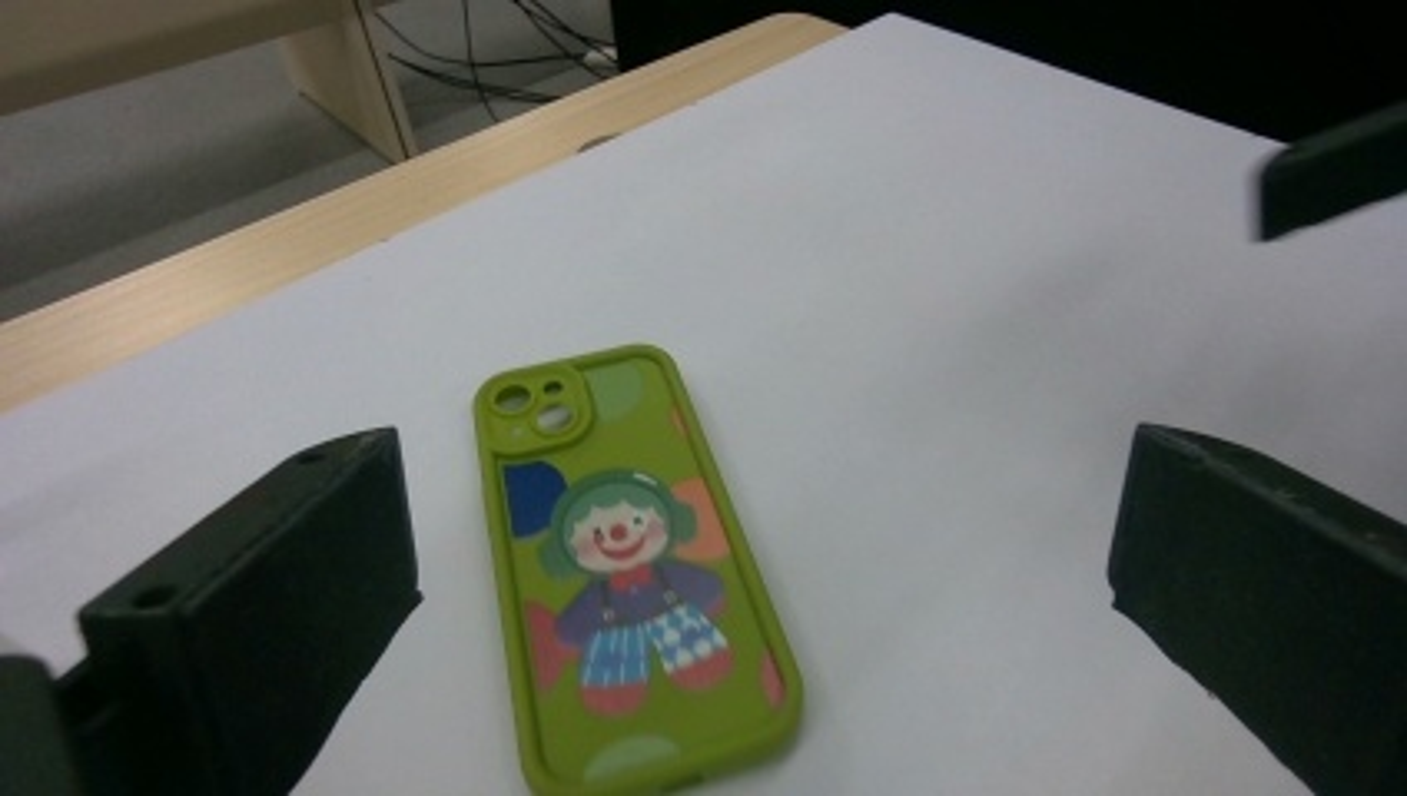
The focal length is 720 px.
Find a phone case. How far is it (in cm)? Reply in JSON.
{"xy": [652, 664], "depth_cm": 19.5}
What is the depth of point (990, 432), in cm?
26.8
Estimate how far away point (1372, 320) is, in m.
0.301
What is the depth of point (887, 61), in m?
0.460
